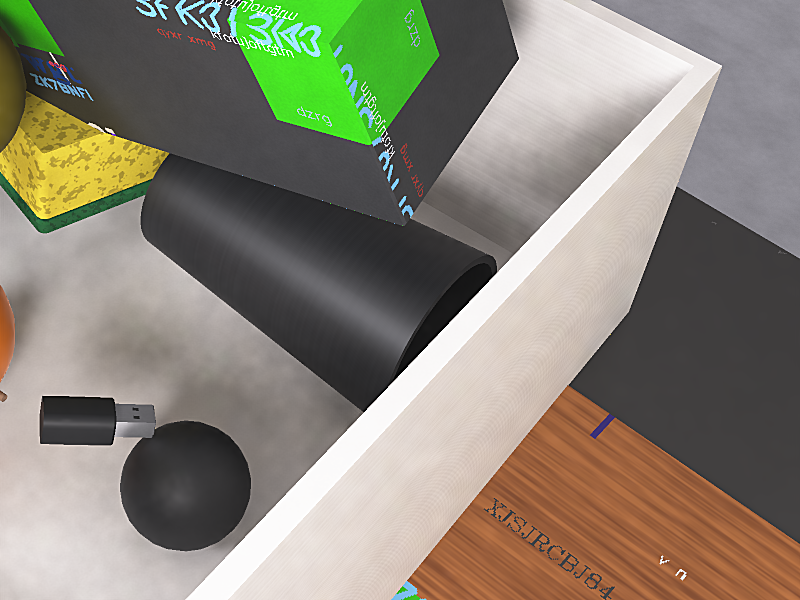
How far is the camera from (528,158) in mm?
494

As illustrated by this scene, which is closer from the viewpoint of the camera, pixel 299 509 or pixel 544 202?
pixel 299 509

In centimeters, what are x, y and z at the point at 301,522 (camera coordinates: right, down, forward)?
(-2.2, 5.0, 30.1)

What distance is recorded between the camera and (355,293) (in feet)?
1.396

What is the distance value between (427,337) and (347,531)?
152mm

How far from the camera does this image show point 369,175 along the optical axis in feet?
1.232

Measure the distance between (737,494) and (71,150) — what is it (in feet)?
0.836

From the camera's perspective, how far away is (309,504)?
303mm

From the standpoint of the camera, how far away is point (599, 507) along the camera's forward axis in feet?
1.497

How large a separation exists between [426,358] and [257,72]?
0.092 m

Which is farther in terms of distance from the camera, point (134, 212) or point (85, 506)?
point (134, 212)

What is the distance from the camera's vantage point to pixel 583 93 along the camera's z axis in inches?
18.16

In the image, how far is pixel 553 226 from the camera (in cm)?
37.2

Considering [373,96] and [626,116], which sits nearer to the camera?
[373,96]

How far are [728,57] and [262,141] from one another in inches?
53.32

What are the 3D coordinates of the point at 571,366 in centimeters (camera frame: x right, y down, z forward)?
(6.1, 2.4, 47.8)

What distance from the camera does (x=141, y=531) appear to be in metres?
0.406
